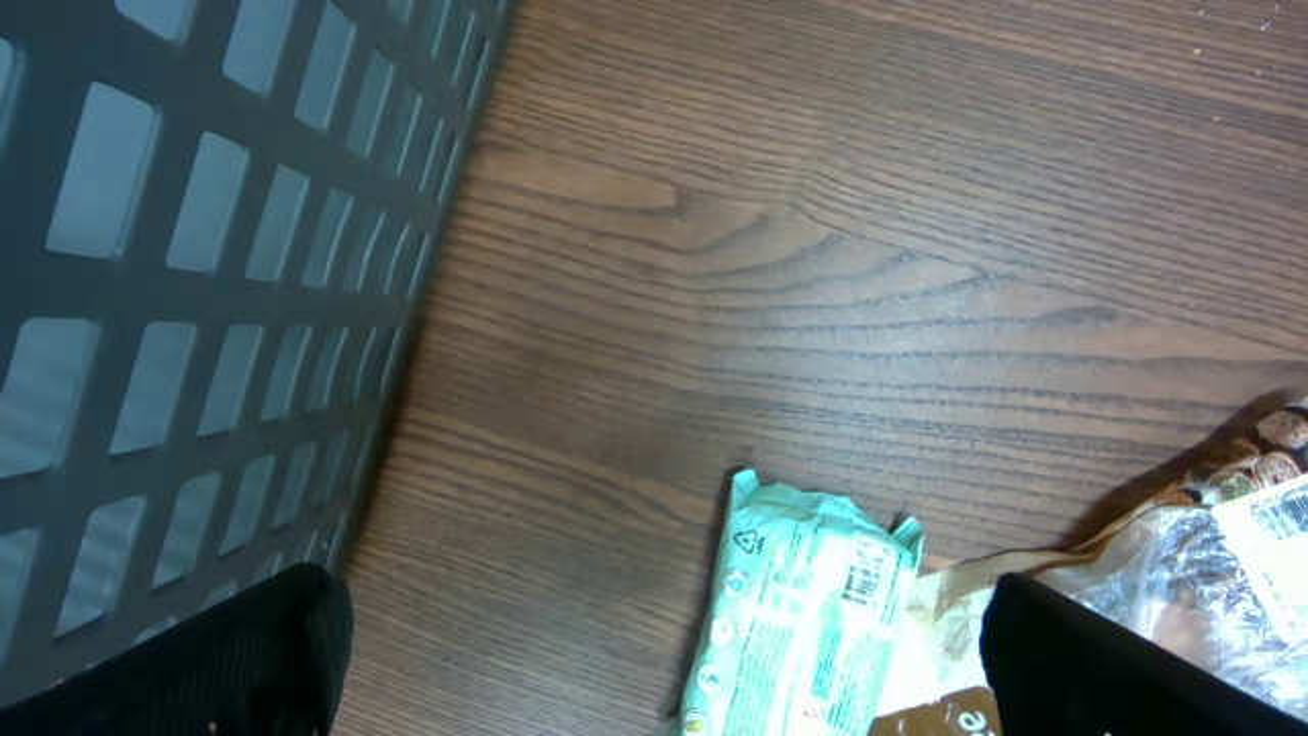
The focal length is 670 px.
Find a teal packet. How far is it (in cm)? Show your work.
Pixel: (814, 573)
Endpoints: (712, 601), (893, 645)
Apparent span = sqrt((893 - 712)^2 + (645 - 601)^2) = 186 px
True span: about 7.1 cm
Depth = focal length * true span / apparent span = 670 * 7.1 / 186 = 25.6 cm
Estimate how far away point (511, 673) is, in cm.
29.1
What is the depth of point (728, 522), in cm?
26.5
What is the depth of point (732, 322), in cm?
28.0
